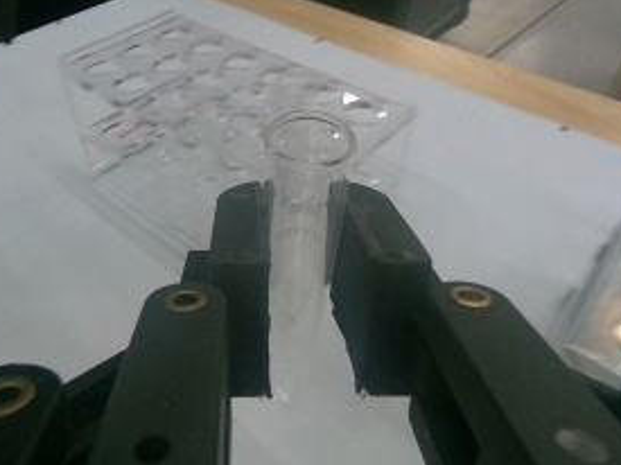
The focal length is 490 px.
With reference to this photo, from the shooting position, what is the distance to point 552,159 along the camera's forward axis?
1.036ft

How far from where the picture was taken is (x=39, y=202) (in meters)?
0.26

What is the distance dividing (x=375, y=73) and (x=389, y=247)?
12.80 inches

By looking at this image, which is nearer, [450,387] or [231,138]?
[450,387]

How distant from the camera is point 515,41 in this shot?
79.97 inches

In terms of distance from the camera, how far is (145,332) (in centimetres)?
6.4

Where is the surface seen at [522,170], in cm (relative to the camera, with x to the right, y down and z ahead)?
(12.6, -3.7, 30.6)

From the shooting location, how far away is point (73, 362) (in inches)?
7.81

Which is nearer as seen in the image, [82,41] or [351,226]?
[351,226]

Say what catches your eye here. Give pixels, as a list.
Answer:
- open clear tube [301, 220]

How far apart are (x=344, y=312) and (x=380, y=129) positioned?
0.13 m

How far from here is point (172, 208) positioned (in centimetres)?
24.7

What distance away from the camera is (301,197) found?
0.08 meters

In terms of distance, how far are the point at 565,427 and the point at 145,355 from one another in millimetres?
47

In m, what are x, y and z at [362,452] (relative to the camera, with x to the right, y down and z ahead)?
(0.019, 0.082, 0.184)

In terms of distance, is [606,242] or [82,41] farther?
[82,41]

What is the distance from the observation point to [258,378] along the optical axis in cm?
8.2

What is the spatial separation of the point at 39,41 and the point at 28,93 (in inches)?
3.39
